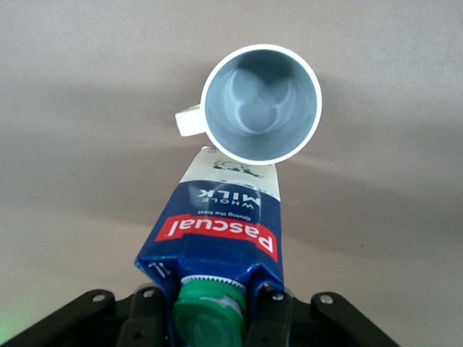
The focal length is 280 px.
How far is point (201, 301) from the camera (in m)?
0.107
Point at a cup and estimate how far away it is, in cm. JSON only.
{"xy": [257, 111], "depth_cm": 28.6}
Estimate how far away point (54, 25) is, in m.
0.274
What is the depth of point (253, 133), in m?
0.292
